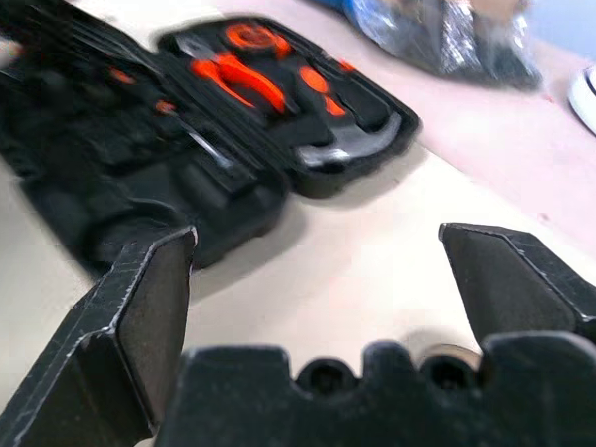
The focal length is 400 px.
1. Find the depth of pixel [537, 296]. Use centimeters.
About 6.8 cm.
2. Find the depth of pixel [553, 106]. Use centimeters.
About 46.3 cm.
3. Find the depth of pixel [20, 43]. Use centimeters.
About 28.0 cm.
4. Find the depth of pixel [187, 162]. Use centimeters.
About 26.6 cm.
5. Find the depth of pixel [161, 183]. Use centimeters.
About 25.0 cm.
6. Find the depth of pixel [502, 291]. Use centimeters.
About 8.0 cm.
